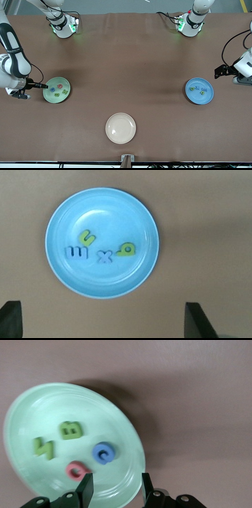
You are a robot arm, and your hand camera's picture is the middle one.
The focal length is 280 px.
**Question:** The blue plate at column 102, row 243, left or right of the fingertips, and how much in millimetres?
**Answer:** 24 mm left

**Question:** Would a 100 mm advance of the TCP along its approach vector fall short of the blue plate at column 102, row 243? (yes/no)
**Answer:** yes

